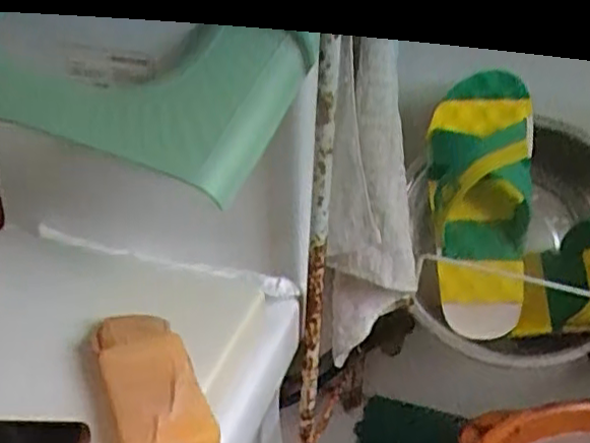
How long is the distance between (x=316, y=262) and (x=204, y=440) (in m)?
0.211

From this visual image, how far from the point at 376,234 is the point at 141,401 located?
254 millimetres

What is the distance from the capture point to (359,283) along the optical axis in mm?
666

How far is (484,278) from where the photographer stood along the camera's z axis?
0.704 m

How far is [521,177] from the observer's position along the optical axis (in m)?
0.656

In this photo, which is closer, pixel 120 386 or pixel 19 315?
pixel 120 386

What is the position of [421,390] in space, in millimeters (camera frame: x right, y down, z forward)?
(180, 240, 971)

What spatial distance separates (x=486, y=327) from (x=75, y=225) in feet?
1.449

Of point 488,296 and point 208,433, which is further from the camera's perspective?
point 488,296

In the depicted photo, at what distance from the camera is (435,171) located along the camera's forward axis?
704mm

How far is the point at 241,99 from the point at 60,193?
305 millimetres

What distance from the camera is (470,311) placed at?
0.707m

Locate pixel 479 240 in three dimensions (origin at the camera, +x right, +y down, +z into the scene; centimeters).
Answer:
(18.4, 1.9, 68.0)

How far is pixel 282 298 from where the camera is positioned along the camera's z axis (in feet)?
2.055

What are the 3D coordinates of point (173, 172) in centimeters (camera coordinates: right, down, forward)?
(-8.0, -3.3, 45.5)

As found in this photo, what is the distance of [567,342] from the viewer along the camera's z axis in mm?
665

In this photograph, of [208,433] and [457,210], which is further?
[457,210]

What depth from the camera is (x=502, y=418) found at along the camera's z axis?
68.9 centimetres

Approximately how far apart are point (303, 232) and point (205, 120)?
0.911 feet

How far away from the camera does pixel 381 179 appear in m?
0.597

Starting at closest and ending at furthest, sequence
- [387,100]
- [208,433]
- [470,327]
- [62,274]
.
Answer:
[208,433]
[387,100]
[62,274]
[470,327]

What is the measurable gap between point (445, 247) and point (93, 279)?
0.334 m

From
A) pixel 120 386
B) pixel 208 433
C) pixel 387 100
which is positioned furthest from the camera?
pixel 387 100
